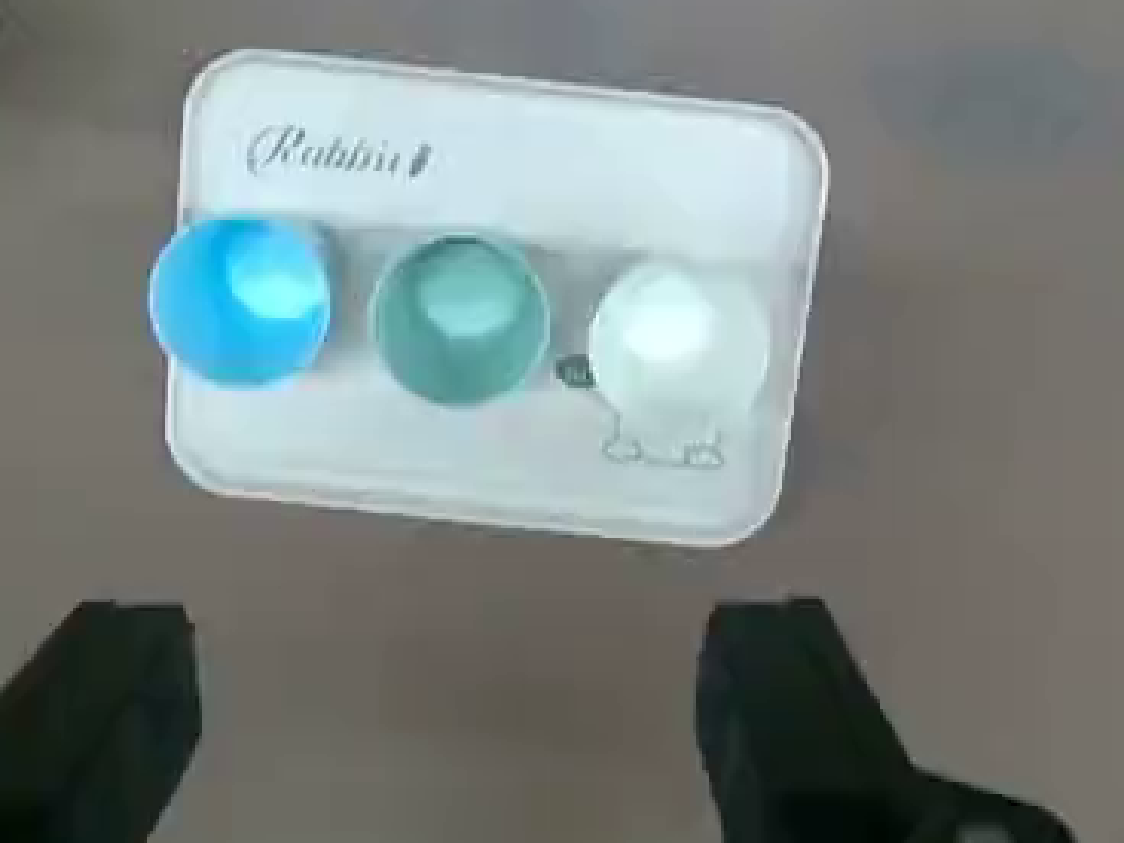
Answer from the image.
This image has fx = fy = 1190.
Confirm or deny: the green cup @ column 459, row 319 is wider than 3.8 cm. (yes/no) yes
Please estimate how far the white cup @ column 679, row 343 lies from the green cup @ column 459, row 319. 11.3 cm
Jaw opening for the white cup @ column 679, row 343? 8.7 cm
